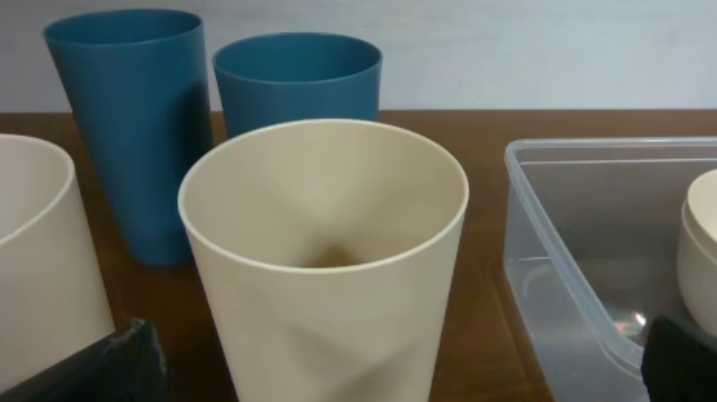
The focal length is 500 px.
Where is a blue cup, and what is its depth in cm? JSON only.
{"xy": [128, 56], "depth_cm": 27.9}
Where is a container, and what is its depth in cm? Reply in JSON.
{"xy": [599, 188], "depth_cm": 35.8}
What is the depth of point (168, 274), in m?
0.36
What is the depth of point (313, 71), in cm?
31.8
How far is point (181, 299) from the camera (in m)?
0.34
